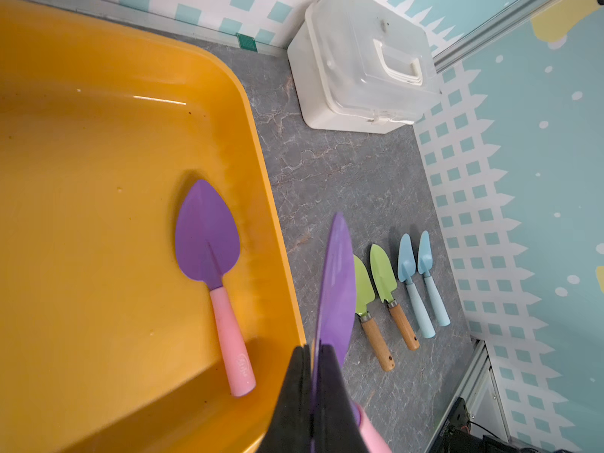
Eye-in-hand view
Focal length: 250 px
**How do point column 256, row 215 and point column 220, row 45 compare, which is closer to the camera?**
Point column 256, row 215

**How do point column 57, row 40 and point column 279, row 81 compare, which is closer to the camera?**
Point column 57, row 40

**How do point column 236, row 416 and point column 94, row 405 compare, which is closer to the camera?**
Point column 94, row 405

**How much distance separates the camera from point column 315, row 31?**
About 36.7 centimeters

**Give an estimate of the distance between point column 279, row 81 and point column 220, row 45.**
About 9.6 centimeters

